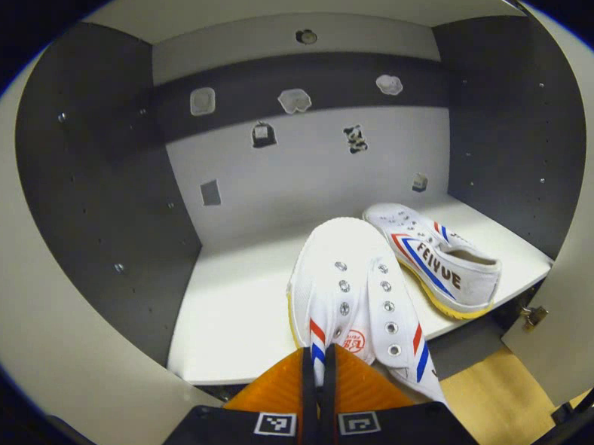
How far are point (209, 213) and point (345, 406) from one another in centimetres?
37.4

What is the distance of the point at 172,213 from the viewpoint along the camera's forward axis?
12.64 inches

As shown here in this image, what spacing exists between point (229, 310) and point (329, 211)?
0.835 ft

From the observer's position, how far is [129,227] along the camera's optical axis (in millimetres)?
203

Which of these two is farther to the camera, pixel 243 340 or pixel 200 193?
pixel 200 193

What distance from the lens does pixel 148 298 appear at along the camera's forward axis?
202 mm

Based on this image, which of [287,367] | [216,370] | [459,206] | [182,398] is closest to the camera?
[287,367]

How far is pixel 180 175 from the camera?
347 mm

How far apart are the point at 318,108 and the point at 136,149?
0.864 ft

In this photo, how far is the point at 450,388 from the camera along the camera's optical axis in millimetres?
222

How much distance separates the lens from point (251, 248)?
1.228 ft

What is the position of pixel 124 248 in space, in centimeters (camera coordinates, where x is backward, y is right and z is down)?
(-18.7, -16.6, 2.5)

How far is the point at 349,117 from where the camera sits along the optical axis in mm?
341

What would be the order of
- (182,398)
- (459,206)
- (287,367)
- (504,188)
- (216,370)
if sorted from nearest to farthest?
1. (287,367)
2. (182,398)
3. (216,370)
4. (504,188)
5. (459,206)

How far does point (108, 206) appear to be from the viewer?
17.3 centimetres

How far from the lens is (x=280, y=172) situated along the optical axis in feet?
1.224

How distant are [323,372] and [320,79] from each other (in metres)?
0.393

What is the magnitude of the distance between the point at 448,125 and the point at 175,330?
1.884ft

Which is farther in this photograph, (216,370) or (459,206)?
(459,206)

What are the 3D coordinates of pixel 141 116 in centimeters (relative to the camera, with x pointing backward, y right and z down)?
(-23.9, -20.7, -16.0)

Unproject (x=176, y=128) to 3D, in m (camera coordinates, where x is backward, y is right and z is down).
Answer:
(-0.310, -0.185, -0.164)

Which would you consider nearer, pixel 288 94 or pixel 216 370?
pixel 216 370

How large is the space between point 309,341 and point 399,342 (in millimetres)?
60
